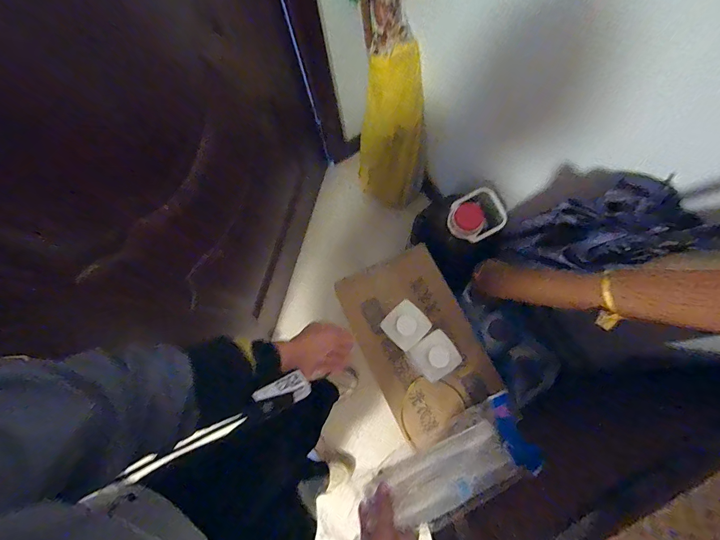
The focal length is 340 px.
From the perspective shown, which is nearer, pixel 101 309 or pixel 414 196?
pixel 101 309

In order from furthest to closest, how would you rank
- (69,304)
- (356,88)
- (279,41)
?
(356,88)
(279,41)
(69,304)

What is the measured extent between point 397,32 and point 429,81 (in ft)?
0.634

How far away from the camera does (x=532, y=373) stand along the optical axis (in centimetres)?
89.8

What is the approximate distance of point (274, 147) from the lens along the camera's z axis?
99.8 cm

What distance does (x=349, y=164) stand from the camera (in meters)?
1.327

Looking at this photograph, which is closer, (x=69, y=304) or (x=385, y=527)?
(x=385, y=527)

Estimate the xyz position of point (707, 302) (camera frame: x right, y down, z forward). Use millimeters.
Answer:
(393, 37, 385)

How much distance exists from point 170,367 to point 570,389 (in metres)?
0.897

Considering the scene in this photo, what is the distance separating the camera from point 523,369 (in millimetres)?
910

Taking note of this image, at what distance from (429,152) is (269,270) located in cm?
65.7

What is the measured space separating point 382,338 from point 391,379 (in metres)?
0.102

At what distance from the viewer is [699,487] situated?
1.139 feet

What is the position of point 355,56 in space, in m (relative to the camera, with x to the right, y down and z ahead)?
(-0.014, -0.633, 1.011)

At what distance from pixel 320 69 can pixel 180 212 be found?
0.611m

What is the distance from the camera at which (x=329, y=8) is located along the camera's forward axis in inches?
31.62

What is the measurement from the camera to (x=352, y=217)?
1377 mm

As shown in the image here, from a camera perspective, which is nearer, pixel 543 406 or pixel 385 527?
pixel 385 527

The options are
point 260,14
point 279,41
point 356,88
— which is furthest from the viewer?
point 356,88

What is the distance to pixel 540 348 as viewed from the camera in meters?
0.908

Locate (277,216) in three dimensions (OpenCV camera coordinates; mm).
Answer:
(-262, -170, 1083)

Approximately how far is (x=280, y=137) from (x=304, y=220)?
14.94 inches

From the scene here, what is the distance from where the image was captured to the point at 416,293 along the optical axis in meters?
0.866
